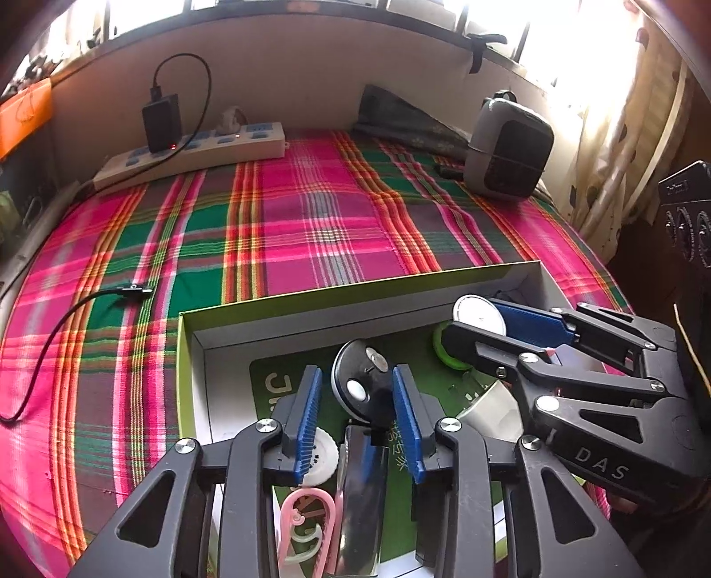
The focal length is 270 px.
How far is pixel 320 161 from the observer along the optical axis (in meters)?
0.290

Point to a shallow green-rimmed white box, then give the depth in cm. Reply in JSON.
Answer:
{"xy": [356, 296], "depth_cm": 13.9}

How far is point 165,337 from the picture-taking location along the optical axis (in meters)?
0.134

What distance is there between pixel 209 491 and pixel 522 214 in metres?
0.410

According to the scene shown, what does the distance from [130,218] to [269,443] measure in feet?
0.855

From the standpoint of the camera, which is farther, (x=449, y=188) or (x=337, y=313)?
(x=449, y=188)

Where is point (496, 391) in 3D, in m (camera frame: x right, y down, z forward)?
(0.074, 0.046, 0.125)

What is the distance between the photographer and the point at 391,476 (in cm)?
11.1

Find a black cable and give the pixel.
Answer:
[55, 331]

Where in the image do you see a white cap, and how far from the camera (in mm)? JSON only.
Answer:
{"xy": [322, 458], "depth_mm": 98}

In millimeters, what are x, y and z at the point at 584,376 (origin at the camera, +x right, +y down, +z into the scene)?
(82, 26, 70)

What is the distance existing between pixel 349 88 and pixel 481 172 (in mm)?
230

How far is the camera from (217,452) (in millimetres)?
68

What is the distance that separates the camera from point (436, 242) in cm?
22.5

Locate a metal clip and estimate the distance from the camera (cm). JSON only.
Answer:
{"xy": [362, 489], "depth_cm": 9.9}

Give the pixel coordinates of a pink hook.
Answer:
(307, 520)

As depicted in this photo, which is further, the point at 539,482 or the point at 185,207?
the point at 185,207

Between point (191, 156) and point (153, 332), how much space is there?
0.219 metres

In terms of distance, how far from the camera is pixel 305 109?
327mm

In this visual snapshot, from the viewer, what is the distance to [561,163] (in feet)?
1.557

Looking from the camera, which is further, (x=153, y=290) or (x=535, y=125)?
(x=535, y=125)

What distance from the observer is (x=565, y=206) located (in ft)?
1.392

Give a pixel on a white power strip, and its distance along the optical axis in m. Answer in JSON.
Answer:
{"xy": [191, 154], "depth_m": 0.236}
